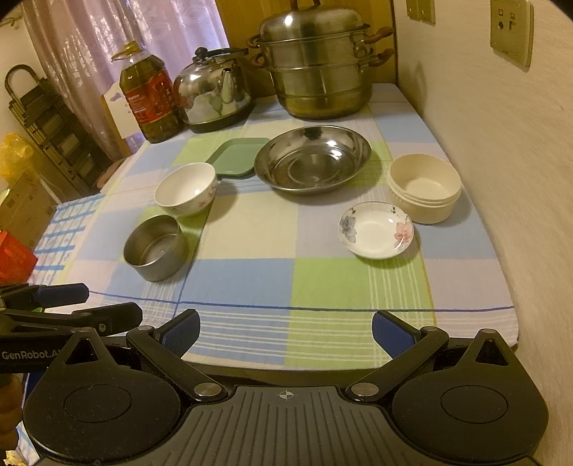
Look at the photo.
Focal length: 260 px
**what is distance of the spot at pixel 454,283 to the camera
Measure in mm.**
Looks like 288 mm.

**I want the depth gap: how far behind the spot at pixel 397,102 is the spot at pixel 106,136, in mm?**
By about 1301 mm.

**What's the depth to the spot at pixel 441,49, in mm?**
About 334 mm.

